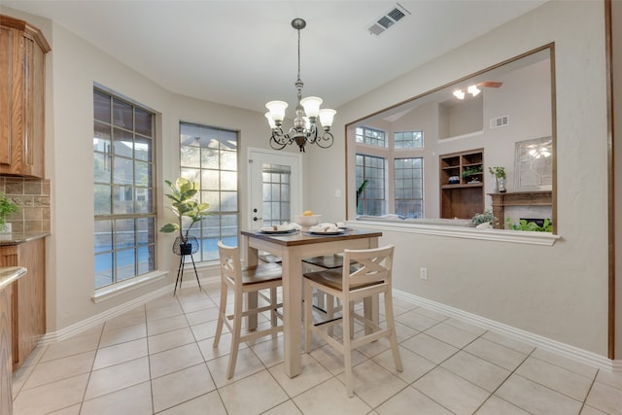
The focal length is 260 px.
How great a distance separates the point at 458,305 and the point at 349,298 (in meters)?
1.58

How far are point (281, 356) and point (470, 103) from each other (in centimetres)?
724

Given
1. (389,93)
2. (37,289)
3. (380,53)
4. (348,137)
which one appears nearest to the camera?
(37,289)

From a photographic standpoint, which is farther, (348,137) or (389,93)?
(348,137)

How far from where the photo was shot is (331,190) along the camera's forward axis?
422 cm

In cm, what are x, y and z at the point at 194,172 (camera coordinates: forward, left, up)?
(380, 168, 51)

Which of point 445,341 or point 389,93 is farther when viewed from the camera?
point 389,93

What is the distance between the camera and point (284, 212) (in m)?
4.56

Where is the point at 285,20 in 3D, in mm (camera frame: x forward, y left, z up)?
(2182, 214, 1548)

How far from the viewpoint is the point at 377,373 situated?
5.68ft

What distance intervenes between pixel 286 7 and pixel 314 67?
93 centimetres

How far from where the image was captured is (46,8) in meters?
2.04

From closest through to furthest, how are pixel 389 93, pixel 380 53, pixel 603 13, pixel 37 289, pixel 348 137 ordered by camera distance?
pixel 603 13, pixel 37 289, pixel 380 53, pixel 389 93, pixel 348 137

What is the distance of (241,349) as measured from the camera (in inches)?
80.4

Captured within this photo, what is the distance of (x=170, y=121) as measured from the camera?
3525mm

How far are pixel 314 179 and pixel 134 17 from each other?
3.07 metres

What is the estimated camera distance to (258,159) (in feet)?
13.9

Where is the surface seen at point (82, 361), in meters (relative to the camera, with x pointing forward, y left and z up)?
(1.90, 1.65, -1.11)

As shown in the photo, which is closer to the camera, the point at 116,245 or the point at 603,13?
the point at 603,13

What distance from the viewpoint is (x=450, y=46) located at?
8.29ft

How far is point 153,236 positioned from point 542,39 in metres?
4.35

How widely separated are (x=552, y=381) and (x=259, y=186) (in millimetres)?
3781

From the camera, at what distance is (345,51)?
2613 mm
